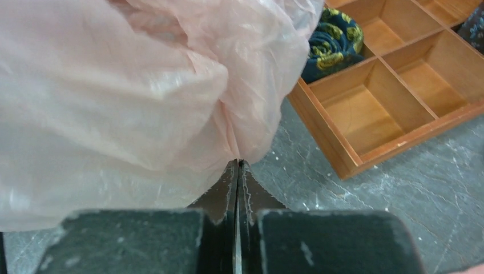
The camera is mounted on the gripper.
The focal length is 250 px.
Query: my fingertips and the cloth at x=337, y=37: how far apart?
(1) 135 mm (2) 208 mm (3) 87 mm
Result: (2) 208 mm
